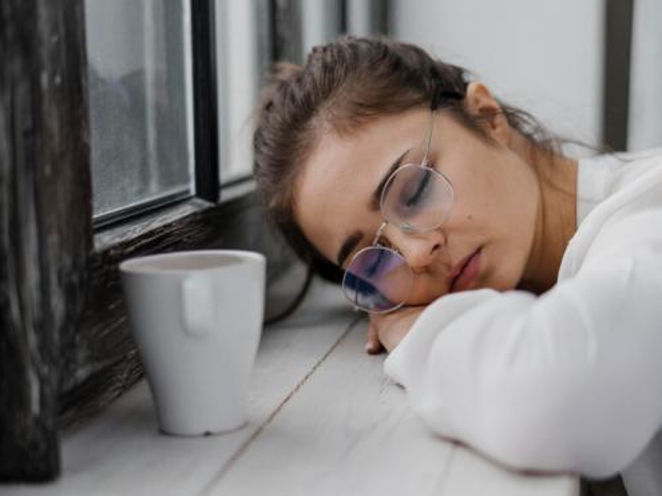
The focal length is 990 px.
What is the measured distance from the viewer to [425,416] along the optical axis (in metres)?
0.69

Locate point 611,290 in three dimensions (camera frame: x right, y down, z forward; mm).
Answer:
(187, 28, 654)

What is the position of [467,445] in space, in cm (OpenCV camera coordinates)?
(9, 13, 67)

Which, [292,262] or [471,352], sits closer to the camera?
[471,352]

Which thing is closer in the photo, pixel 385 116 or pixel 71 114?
pixel 71 114

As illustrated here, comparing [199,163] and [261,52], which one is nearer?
[199,163]

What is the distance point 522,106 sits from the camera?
1.83 meters

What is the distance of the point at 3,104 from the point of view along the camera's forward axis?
56 cm

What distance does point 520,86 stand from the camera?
190cm

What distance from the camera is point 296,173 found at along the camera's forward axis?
3.60 ft

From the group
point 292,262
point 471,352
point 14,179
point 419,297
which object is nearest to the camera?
point 14,179

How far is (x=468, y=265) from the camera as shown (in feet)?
3.34

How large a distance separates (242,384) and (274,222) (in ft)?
1.62

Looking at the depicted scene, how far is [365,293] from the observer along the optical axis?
107cm

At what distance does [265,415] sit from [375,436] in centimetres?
10

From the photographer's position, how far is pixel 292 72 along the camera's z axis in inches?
48.1

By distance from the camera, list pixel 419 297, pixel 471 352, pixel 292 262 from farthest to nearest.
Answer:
1. pixel 292 262
2. pixel 419 297
3. pixel 471 352

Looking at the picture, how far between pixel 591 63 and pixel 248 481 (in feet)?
4.72

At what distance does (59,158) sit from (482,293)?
0.33 metres

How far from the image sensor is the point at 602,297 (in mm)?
649

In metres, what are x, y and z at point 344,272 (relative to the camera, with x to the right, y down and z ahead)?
(0.02, 0.03, 1.18)

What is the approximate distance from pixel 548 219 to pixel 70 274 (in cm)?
63

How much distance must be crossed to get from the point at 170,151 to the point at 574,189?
17.9 inches
